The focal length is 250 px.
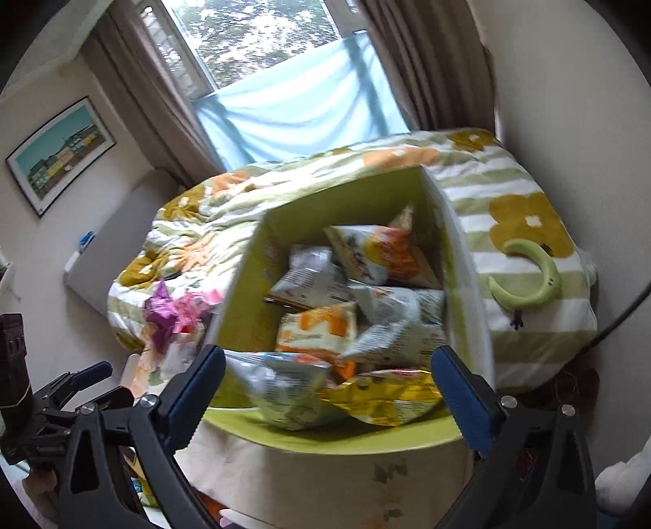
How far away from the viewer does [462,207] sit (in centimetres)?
62.4

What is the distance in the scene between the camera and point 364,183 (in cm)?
32.1

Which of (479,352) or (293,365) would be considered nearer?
(479,352)

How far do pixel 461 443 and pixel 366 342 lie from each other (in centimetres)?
15.4

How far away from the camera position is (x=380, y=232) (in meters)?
0.29

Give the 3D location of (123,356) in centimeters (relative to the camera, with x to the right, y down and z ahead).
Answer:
(-116.8, 45.8, 102.9)

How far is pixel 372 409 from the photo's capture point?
0.19 meters

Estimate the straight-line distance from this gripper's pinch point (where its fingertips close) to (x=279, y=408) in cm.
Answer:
10.2

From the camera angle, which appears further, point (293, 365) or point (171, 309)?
point (171, 309)

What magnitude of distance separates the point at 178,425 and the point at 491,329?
52.5 centimetres

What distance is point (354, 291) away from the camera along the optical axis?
29.5 centimetres

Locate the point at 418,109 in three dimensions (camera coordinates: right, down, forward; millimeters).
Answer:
(473, -860, 1003)

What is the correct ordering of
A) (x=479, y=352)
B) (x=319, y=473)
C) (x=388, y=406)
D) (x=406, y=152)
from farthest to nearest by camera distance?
(x=406, y=152) → (x=319, y=473) → (x=388, y=406) → (x=479, y=352)

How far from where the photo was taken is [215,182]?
1.29m

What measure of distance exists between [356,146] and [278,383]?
1204 millimetres

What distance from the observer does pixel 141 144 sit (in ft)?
3.99

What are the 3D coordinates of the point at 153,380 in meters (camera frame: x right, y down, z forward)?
(-0.369, 0.222, 0.406)

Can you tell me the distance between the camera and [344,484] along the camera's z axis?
7.88 inches

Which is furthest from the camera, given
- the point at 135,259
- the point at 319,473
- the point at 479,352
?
the point at 135,259

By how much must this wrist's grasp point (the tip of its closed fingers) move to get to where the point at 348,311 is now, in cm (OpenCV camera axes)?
(2.5, 0.4, 16.1)

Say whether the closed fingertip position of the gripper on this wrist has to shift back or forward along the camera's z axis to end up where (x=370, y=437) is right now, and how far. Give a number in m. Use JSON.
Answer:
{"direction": "forward", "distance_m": 0.035}

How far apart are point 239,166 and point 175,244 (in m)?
0.82

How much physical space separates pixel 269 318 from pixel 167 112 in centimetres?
156.7

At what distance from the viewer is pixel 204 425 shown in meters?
0.30

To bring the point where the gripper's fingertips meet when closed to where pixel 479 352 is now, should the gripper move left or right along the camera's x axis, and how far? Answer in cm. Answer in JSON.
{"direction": "right", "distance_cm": 10.2}

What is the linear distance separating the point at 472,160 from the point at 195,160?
1.57 meters

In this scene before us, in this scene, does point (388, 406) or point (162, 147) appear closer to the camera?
point (388, 406)
